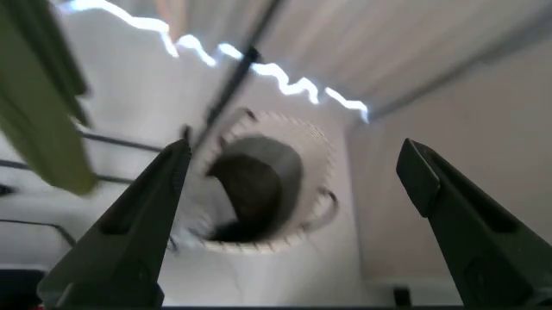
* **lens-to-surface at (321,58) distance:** 133 cm.
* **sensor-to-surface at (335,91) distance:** 157 cm.
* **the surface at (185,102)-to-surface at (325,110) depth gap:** 35 cm.
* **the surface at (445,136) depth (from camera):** 115 cm.
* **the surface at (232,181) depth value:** 116 cm.
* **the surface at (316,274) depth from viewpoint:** 122 cm.
